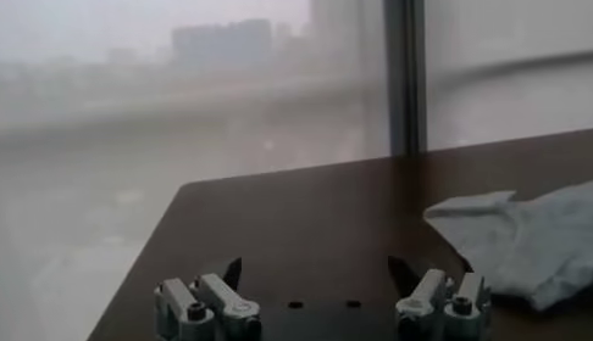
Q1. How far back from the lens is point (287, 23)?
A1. 94.3 centimeters.

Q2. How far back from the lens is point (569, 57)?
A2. 103.1 centimeters.

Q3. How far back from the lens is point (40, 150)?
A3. 98.1 centimeters.

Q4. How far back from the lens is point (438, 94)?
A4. 103.6 centimeters.

